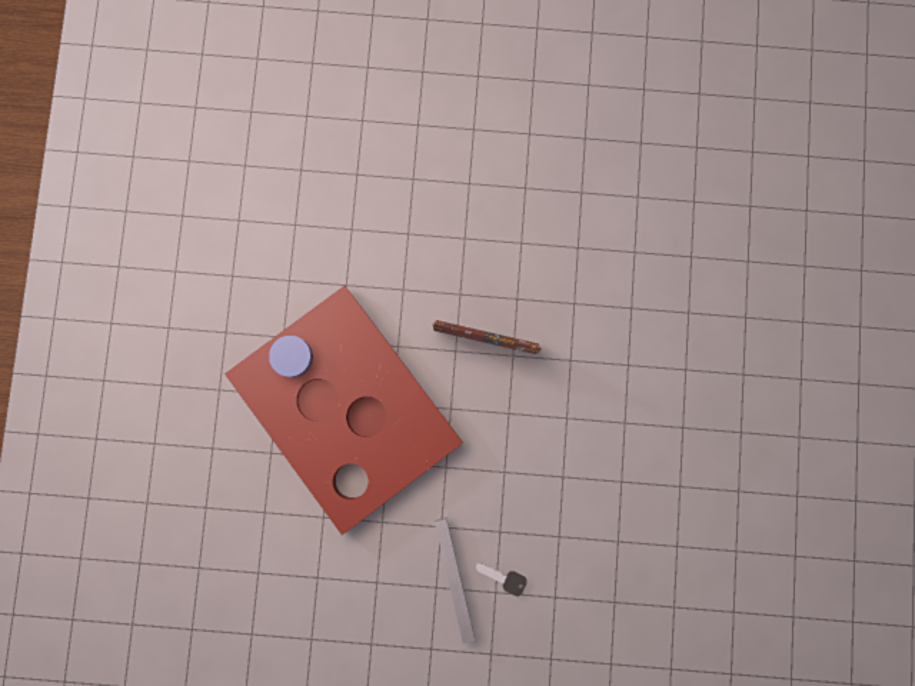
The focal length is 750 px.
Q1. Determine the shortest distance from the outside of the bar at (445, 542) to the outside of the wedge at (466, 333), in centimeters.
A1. 16.8

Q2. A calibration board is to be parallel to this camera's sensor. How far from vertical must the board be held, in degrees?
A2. 84

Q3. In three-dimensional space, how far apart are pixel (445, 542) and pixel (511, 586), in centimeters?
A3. 7.4

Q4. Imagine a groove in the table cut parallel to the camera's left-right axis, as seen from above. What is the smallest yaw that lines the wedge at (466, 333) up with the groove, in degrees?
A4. 13

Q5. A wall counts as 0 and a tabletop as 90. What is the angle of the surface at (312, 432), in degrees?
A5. 90

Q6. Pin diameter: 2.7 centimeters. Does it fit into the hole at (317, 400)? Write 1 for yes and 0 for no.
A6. 1

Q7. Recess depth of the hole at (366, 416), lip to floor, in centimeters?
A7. 1.4

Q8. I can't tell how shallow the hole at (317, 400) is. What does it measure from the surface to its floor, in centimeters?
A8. 0.7

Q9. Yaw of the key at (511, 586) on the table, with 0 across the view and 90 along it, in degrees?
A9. 25

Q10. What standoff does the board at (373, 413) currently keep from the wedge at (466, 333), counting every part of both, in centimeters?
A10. 4.1

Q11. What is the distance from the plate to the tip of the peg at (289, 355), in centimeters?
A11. 1.3

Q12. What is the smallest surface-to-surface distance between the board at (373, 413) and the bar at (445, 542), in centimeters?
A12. 4.1

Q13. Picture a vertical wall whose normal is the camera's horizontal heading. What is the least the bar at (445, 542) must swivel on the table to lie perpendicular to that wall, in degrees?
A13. 16

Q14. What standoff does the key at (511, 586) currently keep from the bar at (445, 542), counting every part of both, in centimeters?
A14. 1.6

